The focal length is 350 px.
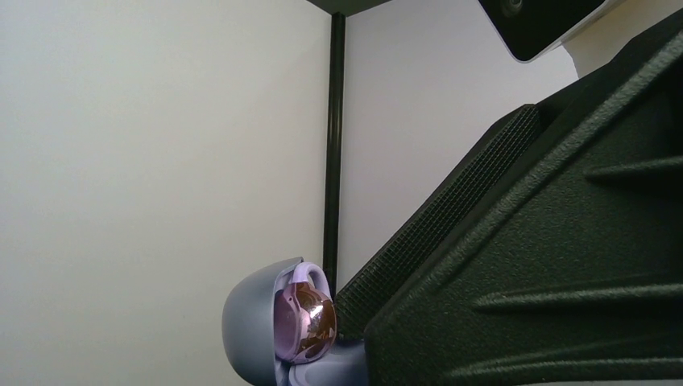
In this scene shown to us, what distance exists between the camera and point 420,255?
9.2 cm

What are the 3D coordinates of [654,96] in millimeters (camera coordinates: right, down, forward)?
(62, -20, 70)

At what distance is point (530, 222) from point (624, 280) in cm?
1.9

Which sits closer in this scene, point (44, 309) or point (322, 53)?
point (44, 309)

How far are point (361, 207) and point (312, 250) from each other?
6.83 inches

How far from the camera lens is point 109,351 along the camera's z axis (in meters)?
0.57

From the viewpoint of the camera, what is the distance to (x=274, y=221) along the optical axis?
2.690 ft

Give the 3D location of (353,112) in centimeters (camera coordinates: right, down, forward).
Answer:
(2.5, -21.6, 91.7)

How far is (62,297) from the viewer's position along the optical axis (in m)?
0.52

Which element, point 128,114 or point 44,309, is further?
point 128,114

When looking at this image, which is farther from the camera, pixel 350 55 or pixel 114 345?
pixel 350 55

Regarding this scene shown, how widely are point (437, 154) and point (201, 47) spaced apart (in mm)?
521

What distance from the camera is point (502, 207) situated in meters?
0.07

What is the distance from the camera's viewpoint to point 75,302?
535 mm

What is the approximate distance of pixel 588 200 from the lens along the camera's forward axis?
0.231 ft

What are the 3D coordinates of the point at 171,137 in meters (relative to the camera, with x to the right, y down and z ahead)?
(-0.315, -0.106, 0.633)

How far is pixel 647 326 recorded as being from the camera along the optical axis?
6.5cm

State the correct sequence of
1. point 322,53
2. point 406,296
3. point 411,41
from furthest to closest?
point 322,53 → point 411,41 → point 406,296

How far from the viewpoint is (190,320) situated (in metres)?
0.68

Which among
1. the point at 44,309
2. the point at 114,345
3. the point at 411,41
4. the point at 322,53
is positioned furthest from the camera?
the point at 322,53

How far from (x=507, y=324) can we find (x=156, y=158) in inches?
26.13

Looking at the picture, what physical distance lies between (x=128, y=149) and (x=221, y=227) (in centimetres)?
22.5

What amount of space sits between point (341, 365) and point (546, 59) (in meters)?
0.71
